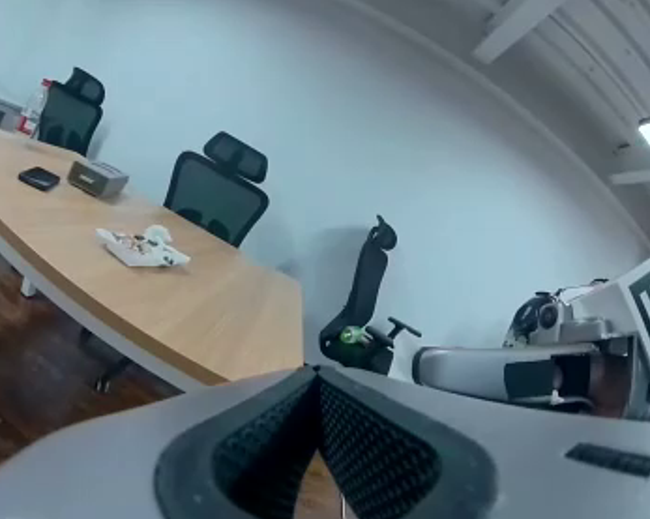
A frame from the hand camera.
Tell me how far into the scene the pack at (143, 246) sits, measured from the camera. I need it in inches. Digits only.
18.6

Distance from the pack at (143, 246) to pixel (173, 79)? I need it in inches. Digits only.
73.7

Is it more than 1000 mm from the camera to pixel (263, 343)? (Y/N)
N

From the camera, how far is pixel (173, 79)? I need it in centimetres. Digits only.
163.1

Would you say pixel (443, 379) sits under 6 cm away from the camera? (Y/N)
N

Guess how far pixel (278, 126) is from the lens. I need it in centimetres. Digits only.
175.8

